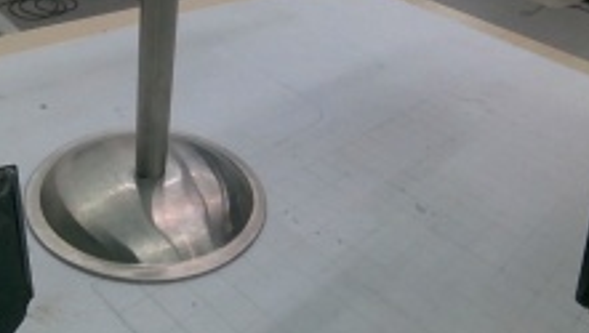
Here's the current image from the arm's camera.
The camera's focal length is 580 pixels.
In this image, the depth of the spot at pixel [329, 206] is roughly 0.392 m.
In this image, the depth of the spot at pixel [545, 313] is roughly 0.349 m.
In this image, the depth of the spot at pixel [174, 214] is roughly 0.347 m.
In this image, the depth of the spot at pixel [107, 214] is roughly 0.336 m.
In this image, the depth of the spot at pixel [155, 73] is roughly 0.306 m.
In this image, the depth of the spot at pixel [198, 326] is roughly 0.290 m.
